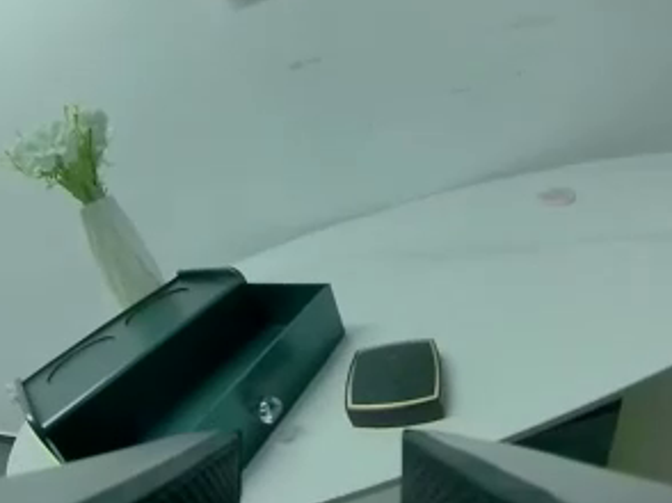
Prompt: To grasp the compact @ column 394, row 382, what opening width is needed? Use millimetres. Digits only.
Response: 63

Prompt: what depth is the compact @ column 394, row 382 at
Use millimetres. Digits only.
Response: 222

